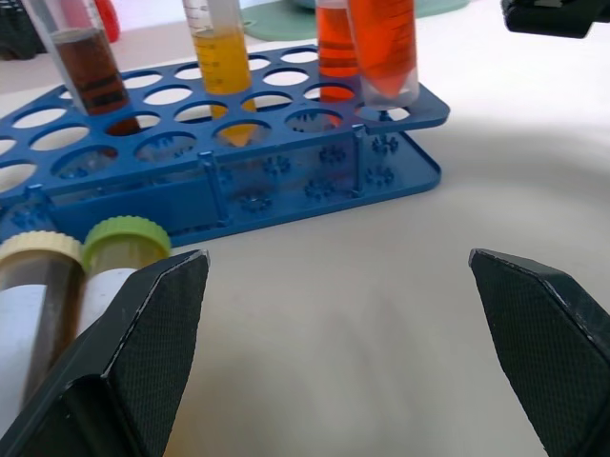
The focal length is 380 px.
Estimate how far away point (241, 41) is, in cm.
21.1
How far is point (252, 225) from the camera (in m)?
0.192
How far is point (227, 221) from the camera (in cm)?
18.9
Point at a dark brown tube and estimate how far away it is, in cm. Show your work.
Pixel: (85, 71)
Edges: (54, 63), (106, 37)
Span in the image = sqrt((106 - 54)^2 + (63 - 37)^2) = 58 px
Actual span: about 3.1 cm
Depth = focal length * actual span / span in the image = 380 * 3.1 / 58 = 20.3 cm
